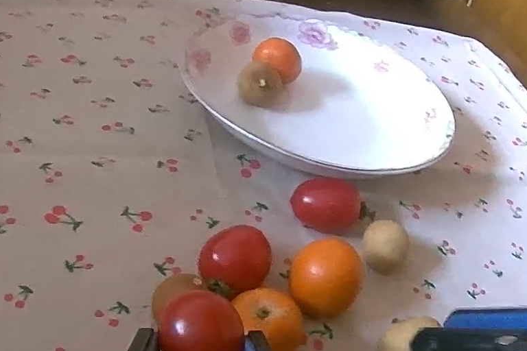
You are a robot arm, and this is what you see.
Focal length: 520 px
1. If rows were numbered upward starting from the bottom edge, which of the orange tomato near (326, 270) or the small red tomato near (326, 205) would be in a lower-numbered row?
The orange tomato.
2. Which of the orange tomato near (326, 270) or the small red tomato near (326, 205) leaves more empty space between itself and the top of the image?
The orange tomato.
